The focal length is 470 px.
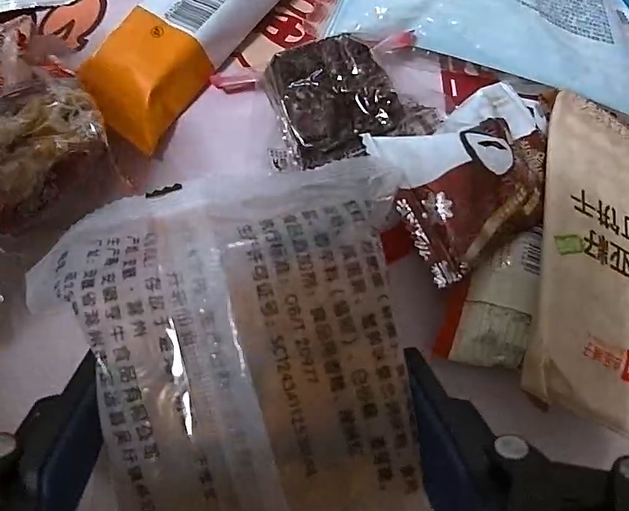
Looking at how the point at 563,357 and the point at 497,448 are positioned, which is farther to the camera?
the point at 563,357

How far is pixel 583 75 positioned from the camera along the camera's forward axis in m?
0.153

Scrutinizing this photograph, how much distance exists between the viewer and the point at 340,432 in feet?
0.304

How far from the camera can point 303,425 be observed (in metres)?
0.091

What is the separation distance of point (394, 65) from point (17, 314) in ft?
0.546

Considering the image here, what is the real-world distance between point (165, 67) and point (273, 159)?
0.158 ft

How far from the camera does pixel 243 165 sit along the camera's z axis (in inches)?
5.95

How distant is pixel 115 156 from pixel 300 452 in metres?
0.114

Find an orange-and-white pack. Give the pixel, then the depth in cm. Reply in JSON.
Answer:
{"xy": [192, 21], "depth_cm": 14.2}

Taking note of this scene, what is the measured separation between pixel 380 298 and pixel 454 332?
0.044 metres

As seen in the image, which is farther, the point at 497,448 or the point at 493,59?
the point at 493,59

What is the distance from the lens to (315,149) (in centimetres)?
14.1

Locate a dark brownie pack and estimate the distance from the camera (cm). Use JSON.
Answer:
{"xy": [336, 97], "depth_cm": 14.2}

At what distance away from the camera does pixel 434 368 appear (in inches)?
5.37

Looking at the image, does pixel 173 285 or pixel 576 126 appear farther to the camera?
pixel 576 126

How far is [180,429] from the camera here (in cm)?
8.6

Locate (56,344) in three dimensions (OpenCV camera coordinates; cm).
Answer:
(-8.1, 2.9, 12.8)

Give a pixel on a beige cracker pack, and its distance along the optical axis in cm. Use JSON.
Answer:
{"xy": [599, 261], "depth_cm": 12.1}

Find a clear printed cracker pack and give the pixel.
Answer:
(252, 374)

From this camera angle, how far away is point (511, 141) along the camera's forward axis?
0.147 m

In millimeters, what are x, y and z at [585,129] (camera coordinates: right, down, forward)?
(102, -44, 145)
